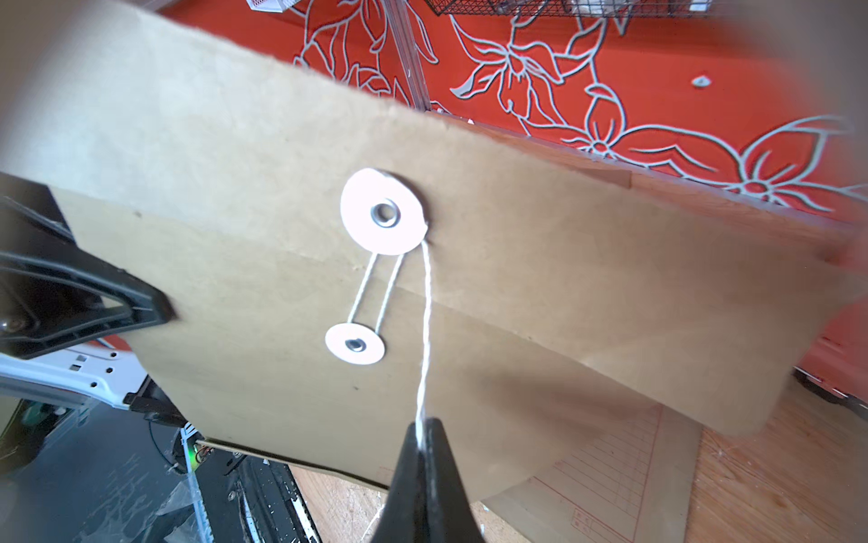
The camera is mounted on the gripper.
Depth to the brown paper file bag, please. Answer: 9cm
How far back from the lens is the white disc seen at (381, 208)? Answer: 8cm
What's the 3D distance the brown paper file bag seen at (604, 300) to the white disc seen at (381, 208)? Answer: 7cm
